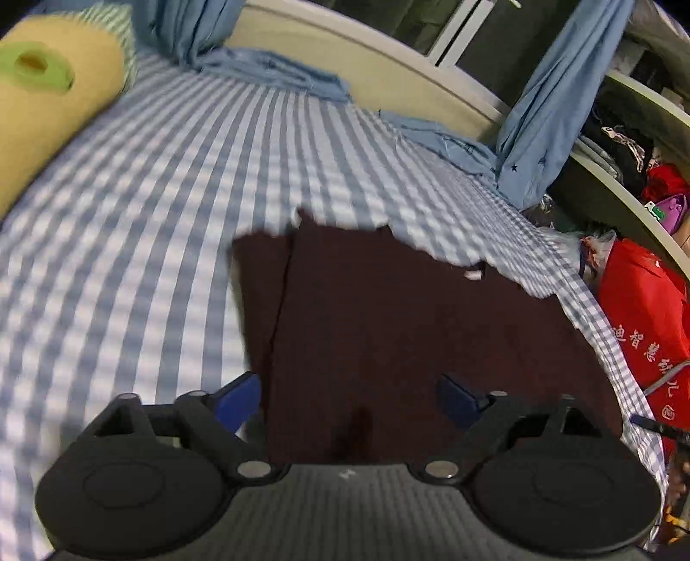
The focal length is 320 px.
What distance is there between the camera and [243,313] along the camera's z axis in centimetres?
25.2

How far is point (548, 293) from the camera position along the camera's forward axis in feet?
2.09

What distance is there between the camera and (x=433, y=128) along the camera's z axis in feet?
3.59

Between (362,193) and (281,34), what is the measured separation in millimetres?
821

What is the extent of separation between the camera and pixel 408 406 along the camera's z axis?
0.25m

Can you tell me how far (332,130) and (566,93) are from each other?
1.04 m

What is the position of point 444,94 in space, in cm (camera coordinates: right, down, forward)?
(39.3, -84.3, 107.6)

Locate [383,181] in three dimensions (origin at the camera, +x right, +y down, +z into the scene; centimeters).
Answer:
(6.7, -22.8, 58.5)

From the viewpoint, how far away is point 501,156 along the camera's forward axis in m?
1.11

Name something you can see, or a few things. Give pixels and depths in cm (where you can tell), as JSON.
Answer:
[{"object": "cluttered shelf", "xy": [625, 143]}, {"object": "red bag", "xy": [641, 310]}, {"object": "dark maroon garment", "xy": [388, 323], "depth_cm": 31.2}, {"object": "blue-and-white checked bed sheet", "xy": [142, 224], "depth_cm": 26.0}]

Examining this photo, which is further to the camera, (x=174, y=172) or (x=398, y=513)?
(x=174, y=172)

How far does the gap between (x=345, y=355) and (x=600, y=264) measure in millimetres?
1131

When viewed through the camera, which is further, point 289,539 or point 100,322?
point 100,322

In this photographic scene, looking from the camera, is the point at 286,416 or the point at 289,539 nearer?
the point at 289,539

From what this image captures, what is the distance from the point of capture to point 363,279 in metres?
0.34

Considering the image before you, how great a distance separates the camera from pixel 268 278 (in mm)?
274

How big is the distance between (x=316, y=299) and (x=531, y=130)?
1232 millimetres

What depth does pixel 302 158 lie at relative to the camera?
1.650 ft
